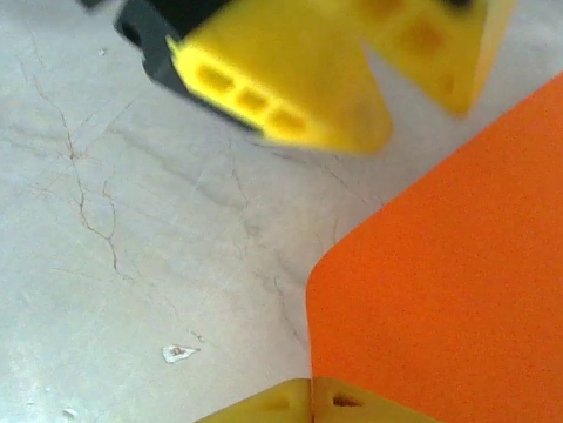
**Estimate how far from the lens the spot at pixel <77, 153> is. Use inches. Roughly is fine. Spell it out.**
seven inches

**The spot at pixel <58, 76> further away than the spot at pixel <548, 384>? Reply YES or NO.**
YES

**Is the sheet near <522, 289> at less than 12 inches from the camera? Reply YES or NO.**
YES

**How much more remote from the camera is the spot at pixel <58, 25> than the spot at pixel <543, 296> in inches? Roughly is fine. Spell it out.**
three inches

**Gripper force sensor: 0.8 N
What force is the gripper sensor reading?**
0.8 N

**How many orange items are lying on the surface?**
There is one orange item in view.

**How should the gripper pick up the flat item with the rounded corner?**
Pinch it gently by an edge.

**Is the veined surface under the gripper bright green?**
No, it's pale grey.

